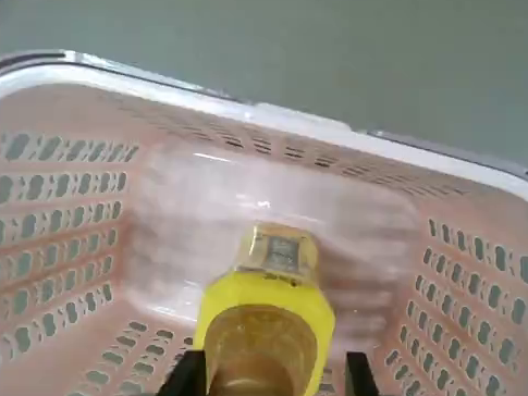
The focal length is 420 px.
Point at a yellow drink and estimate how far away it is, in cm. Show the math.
Position in the image: (266, 314)
Edges: (196, 321), (327, 352)
Span in the image = √((327 − 196)² + (352 − 321)²) = 135 px
Real span ≈ 5.8 cm
Depth = focal length × real span / span in the image = 420 × 5.8 / 135 = 18.0 cm
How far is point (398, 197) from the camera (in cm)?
33.5
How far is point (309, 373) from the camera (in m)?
0.171
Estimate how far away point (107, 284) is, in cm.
33.0
